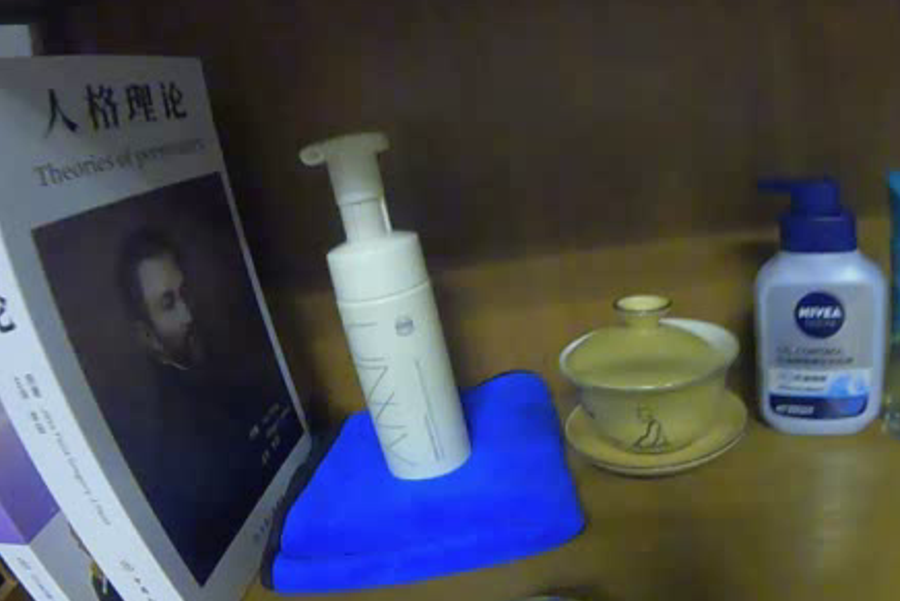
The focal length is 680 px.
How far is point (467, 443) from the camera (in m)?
0.322
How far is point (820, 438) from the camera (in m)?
0.320
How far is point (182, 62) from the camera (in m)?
0.259
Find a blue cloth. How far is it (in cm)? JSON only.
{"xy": [374, 531], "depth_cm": 27.1}
